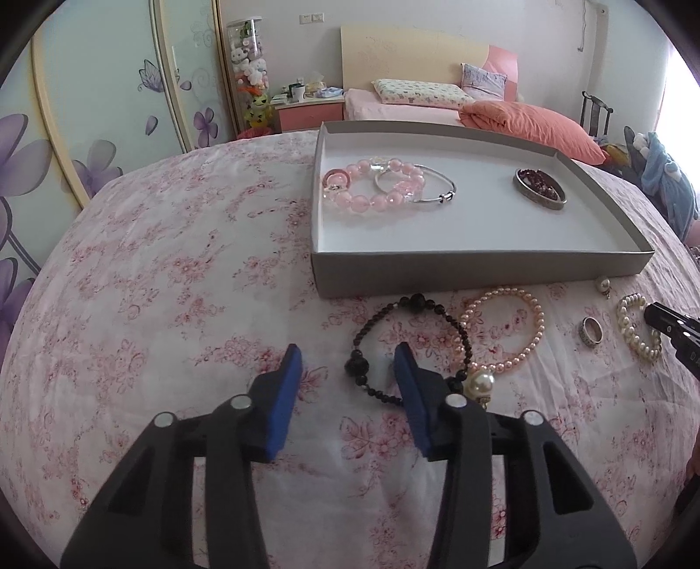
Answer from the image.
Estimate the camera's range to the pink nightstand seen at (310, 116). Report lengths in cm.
155.0 centimeters
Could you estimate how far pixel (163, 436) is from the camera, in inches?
2.2 inches
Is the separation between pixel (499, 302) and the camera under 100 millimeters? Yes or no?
no
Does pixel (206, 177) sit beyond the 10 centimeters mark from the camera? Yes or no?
yes
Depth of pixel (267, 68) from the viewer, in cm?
146.8 centimeters
